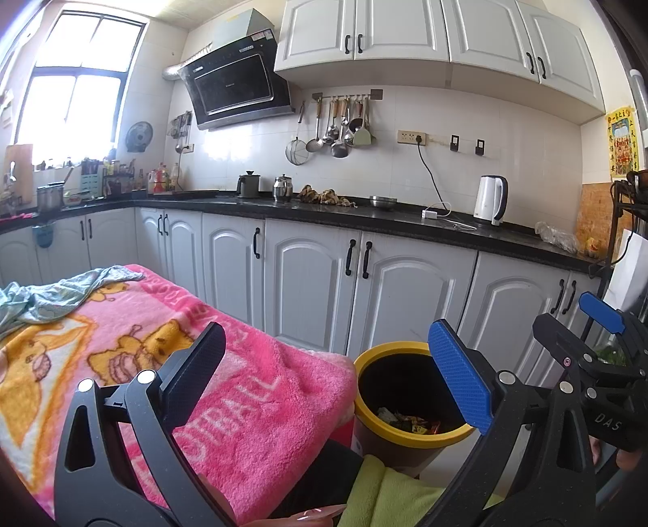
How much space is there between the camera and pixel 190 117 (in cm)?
176.2

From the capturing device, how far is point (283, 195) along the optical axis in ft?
4.173

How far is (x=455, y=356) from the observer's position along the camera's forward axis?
0.084m

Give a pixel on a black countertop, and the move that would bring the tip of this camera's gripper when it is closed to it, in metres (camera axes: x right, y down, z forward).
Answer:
(365, 217), offset (0.135, -0.168, 0.665)

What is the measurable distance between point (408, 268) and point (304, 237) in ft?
1.266

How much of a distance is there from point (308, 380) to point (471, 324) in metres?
0.673

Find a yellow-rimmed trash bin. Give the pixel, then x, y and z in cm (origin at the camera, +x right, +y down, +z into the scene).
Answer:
(409,348), at (19.0, 20.0, 50.3)

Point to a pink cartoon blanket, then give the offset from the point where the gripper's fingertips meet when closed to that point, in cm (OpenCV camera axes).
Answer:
(134, 344), offset (-32.7, 11.5, 18.9)

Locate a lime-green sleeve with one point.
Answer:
(389, 495)

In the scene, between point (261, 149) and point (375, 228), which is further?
point (261, 149)

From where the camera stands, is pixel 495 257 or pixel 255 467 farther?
pixel 495 257

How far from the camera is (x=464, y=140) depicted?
106.1 cm

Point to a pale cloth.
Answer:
(53, 294)

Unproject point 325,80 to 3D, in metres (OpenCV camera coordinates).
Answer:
(0.012, -1.024, 1.178)

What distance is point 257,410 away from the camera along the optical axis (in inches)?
10.31

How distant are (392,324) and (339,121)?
113.3 centimetres

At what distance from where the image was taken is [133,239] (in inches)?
56.63

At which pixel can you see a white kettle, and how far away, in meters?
[491, 200], 0.918 meters

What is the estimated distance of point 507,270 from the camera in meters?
0.650

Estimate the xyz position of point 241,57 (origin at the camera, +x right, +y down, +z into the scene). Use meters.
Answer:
(-0.513, -1.244, 1.116)

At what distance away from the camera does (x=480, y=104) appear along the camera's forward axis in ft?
3.166

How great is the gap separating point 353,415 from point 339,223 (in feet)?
2.042
